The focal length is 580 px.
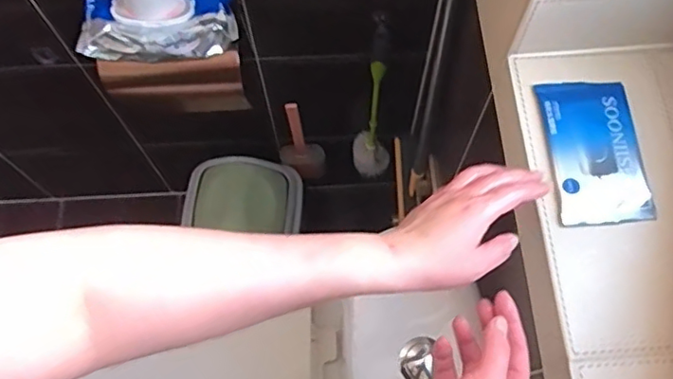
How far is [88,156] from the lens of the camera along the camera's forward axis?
1.28 metres

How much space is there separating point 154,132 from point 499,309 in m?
0.91

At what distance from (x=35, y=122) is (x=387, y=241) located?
3.282 ft

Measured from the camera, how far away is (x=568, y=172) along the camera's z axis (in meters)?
0.53

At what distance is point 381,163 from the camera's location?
49.68 inches

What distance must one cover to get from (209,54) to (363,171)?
536 mm

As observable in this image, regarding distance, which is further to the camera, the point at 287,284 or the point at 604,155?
the point at 604,155

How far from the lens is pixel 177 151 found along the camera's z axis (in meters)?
1.23

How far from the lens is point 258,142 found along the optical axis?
4.107 feet

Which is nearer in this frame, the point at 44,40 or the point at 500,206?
the point at 500,206

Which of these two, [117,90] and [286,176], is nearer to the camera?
[117,90]

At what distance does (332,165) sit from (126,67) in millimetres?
588

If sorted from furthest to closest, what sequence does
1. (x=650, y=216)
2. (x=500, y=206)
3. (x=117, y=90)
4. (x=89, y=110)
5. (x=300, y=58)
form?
(x=89, y=110)
(x=300, y=58)
(x=117, y=90)
(x=650, y=216)
(x=500, y=206)

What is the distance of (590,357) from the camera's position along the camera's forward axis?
46.8 centimetres

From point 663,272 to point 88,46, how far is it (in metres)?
0.77

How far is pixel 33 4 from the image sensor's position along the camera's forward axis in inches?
36.14

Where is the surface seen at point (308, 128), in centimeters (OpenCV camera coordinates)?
(-5.9, -13.2, 126.7)

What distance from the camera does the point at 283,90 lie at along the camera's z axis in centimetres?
114.4

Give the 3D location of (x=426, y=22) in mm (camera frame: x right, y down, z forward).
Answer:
(148, -274, 951)

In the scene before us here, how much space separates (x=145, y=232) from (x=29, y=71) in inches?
33.05

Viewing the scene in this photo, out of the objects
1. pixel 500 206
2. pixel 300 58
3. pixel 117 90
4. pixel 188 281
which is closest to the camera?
pixel 188 281

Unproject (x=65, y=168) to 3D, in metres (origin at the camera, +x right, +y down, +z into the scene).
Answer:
(-0.583, -0.046, 1.288)

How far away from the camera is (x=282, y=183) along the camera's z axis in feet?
3.98
